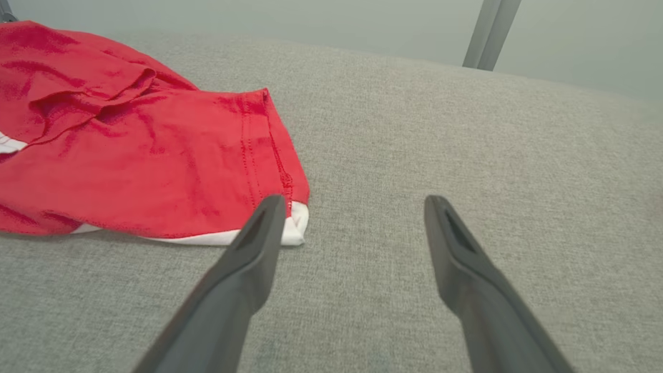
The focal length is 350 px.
the metal post at x=502, y=6 camera distance (centimetres): 62
farther target (the spot at x=655, y=204, the spot at x=267, y=23): spot at x=267, y=23
closest between the spot at x=56, y=78 and the spot at x=107, y=44: spot at x=56, y=78
the spot at x=593, y=192 camera range (centimetres): 23
the spot at x=553, y=255 camera depth (centimetres): 19
viewer distance to the spot at x=494, y=168 (centimetres): 24
the spot at x=655, y=204 distance from the spot at x=593, y=192 (centimetres): 4
